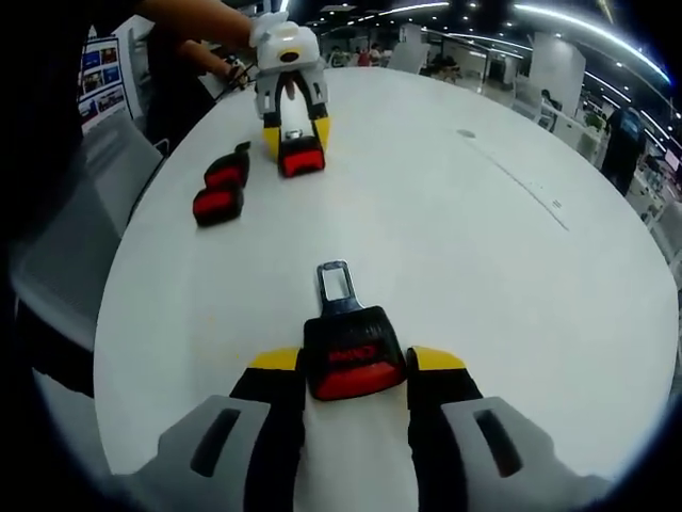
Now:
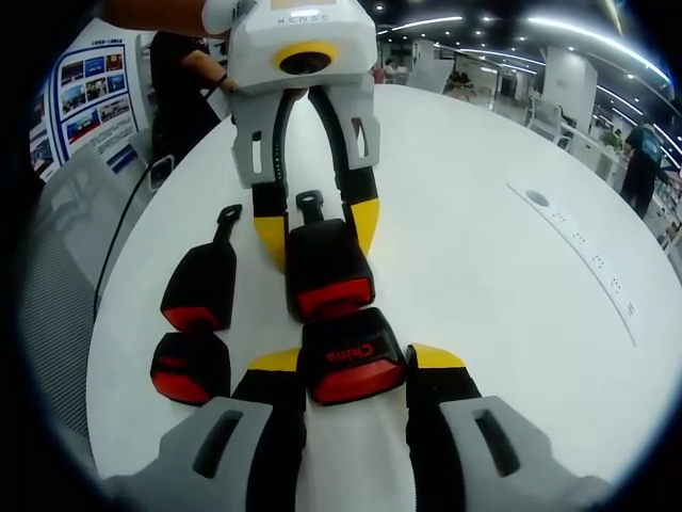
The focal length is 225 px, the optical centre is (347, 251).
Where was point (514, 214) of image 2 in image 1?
[433, 141]
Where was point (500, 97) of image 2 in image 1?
[488, 81]
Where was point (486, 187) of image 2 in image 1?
[416, 128]
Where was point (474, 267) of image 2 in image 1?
[389, 160]
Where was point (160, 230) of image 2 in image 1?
[185, 168]
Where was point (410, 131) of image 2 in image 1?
[370, 100]
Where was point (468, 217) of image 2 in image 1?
[393, 140]
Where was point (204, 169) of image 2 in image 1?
[213, 133]
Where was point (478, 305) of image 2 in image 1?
[387, 174]
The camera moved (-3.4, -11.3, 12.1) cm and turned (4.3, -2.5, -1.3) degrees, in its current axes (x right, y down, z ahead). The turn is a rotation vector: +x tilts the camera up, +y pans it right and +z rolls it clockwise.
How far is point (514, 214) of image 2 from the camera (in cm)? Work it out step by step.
Match in image 1: (433, 141)
Lens distortion: too large to triangulate
Depth by eye ≈ 20.7 cm
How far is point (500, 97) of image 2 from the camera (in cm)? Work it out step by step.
Match in image 1: (488, 81)
Lens distortion: too large to triangulate
Depth by eye ≈ 300.1 cm
